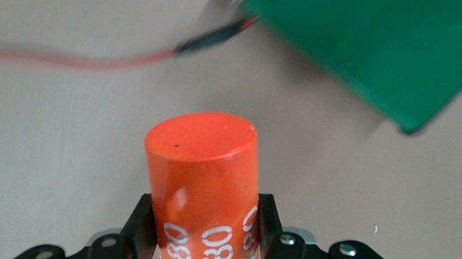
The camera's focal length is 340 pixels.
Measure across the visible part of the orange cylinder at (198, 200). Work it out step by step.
True size ≈ 4.2 cm
Edges: (153, 201), (257, 199)
Size in pixels = √((257 − 153)² + (201 − 199)²) = 104 px
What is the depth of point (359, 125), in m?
0.30
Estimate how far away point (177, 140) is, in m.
0.13
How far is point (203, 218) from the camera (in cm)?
12.5
